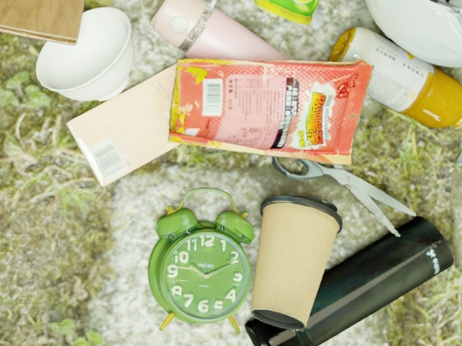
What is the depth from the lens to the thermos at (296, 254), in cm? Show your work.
Edges: (302, 196), (290, 329)
Real size across the line of sight: about 14.6 cm
Size in pixels = sqrt((302 - 290)^2 + (329 - 196)^2) = 134 px
Focal length: about 770 px
Depth = focal length * real size / size in pixels = 770 * 14.6 / 134 = 83.9 cm
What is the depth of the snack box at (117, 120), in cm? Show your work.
Edges: (66, 126), (175, 67)
Real size across the line of sight: about 14.1 cm
Size in pixels = sqrt((175 - 66)^2 + (126 - 67)^2) = 124 px
Depth = focal length * real size / size in pixels = 770 * 14.1 / 124 = 87.6 cm
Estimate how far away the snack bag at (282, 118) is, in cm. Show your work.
Edges: (172, 92), (359, 115)
Real size across the line of sight: about 20.3 cm
Size in pixels = sqrt((359 - 172)^2 + (115 - 92)^2) = 188 px
Depth = focal length * real size / size in pixels = 770 * 20.3 / 188 = 83.1 cm
